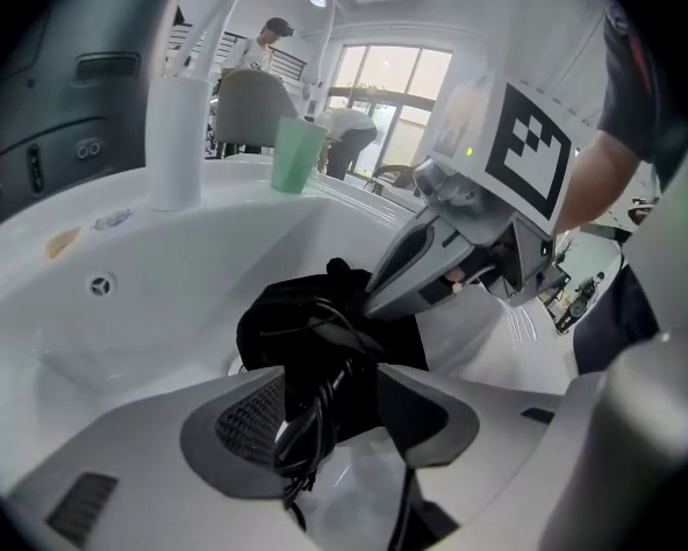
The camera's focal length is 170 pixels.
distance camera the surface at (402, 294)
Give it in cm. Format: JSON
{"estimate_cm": 12.4}
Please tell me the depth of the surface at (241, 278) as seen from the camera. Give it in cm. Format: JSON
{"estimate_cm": 19.3}
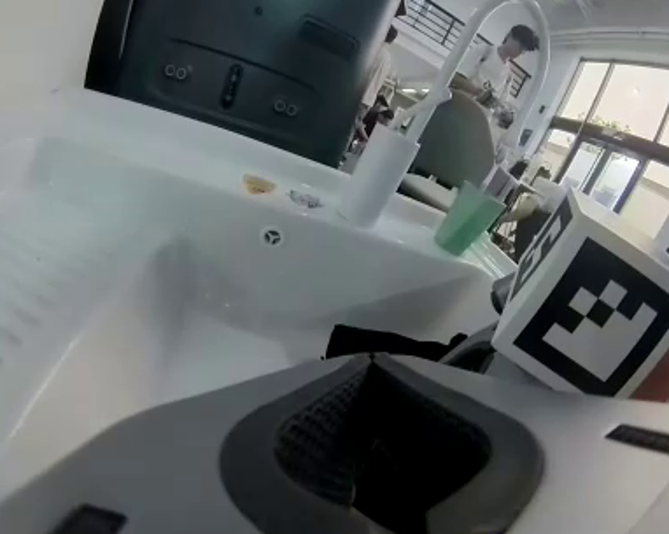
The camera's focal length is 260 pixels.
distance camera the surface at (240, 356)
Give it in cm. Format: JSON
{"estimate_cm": 27.8}
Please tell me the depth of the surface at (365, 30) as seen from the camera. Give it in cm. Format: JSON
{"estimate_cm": 40.9}
